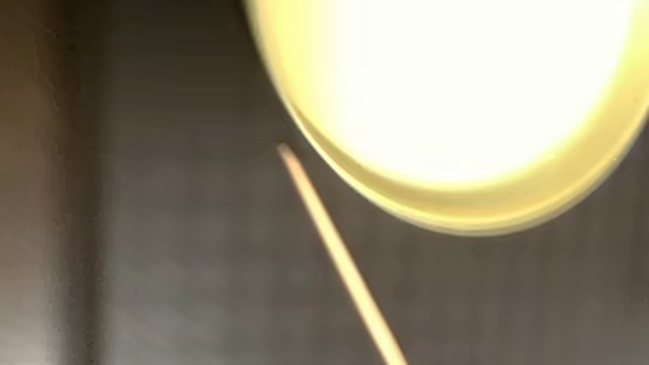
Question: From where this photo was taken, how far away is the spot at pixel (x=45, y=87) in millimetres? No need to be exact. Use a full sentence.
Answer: The range from the camera to the spot at pixel (x=45, y=87) is 192 millimeters.

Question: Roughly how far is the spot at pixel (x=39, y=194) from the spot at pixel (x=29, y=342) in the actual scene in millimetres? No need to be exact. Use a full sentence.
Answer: The straight-line distance between the spot at pixel (x=39, y=194) and the spot at pixel (x=29, y=342) is 49 millimeters.

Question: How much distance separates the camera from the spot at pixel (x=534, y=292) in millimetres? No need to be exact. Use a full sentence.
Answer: The distance between the lens and the spot at pixel (x=534, y=292) is 280 millimeters.

